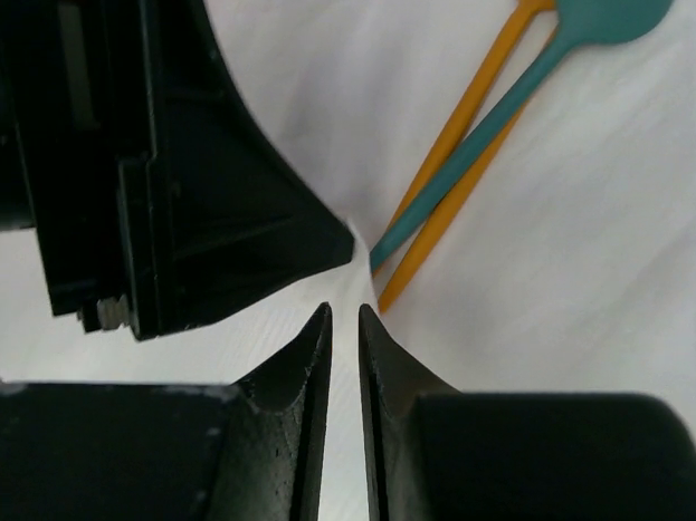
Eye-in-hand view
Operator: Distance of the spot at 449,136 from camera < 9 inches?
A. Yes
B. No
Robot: A.
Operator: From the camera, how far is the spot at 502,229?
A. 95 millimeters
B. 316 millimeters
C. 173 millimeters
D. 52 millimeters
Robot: C.
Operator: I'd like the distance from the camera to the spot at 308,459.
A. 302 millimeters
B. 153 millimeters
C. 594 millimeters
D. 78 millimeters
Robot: D.
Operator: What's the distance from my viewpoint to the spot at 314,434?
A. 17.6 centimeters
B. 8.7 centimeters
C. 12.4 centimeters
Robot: B.
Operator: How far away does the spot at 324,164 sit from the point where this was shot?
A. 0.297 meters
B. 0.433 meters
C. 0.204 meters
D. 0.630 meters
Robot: C.
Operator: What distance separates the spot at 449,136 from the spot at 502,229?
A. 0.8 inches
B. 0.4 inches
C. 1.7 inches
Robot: C.
